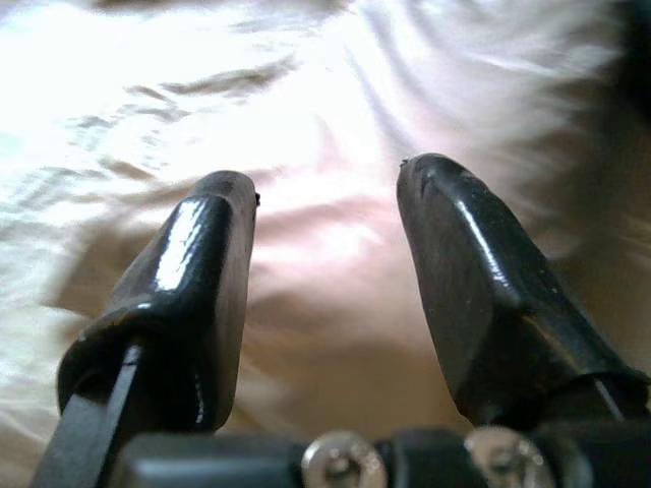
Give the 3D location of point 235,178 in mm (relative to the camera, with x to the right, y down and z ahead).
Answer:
(-17, -13, 82)

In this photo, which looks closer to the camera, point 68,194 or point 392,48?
point 392,48

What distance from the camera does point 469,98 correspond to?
0.373m

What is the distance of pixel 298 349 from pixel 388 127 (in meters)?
0.214

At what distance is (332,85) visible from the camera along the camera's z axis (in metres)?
0.453

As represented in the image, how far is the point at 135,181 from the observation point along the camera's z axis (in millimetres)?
588

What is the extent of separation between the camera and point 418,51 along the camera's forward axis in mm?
451

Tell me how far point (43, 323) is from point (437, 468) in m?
0.527

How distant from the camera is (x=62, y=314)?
0.462 m

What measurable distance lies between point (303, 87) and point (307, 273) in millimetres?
269

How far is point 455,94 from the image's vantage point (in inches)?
15.07

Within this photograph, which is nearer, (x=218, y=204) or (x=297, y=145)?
(x=218, y=204)

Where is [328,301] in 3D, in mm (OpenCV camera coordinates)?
(5, 40, 273)

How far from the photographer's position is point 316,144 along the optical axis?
1.258 ft

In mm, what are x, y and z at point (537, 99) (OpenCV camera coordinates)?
(190, -125, 354)

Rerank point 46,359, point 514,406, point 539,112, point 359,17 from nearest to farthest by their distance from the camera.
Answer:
point 514,406 → point 539,112 → point 46,359 → point 359,17

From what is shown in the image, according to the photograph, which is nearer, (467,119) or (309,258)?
(309,258)

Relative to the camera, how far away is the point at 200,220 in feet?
0.217

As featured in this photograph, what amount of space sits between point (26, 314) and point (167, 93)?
1.433ft

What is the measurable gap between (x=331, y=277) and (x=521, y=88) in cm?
25.2

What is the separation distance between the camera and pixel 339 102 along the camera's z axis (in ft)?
1.398

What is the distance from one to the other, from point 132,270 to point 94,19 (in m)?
1.156

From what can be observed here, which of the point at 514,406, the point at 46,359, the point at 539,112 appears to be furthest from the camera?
the point at 46,359
